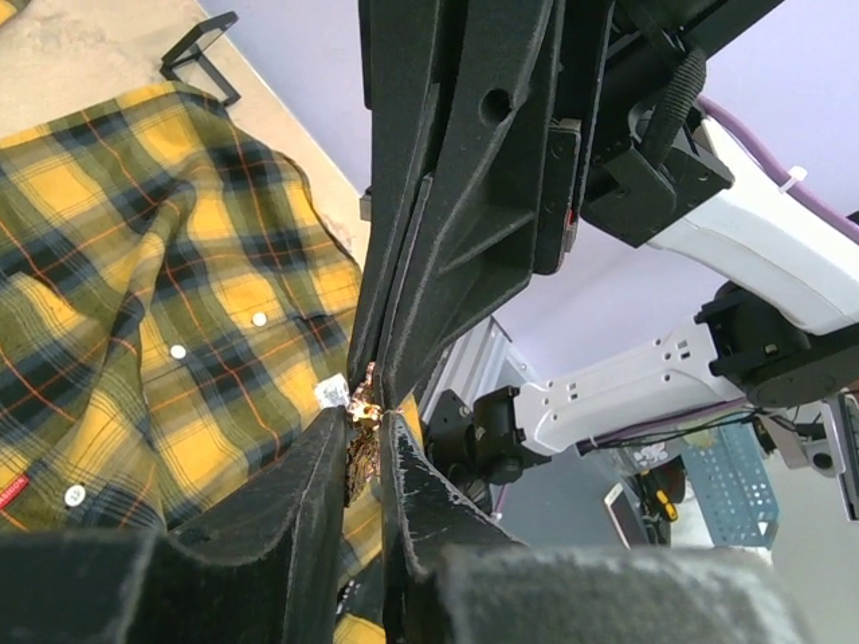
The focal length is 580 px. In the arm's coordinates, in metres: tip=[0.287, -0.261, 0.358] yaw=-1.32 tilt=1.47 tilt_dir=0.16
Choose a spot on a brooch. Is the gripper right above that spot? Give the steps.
Brooch: pixel (361, 397)
Where the gripper would land: (13, 591)
Offset right in the image ≈ -0.007 m, after correcting for the viewing angle (in raw pixels, the point is right of the landing spot)
Offset up in the image ≈ 0.001 m
Image right, in the arm's axes = (cos(yaw), sin(yaw)) = (cos(-1.32), sin(-1.32)) = (0.248, -0.969)
Image up, in the arm's axes = (-sin(yaw), cos(yaw)) = (0.969, 0.248)
Move = offset right × image right + offset up × image up = -0.007 × (0.248, -0.969) + 0.001 × (0.969, 0.248) = (-0.001, 0.007) m
Goal = tip + move = (0.287, -0.261) + (-0.001, 0.007) = (0.286, -0.254) m
Length of the move = √((-0.001)² + 0.007²) = 0.007 m
Lined up (within 0.02 m)? 0.007 < 0.02, so yes
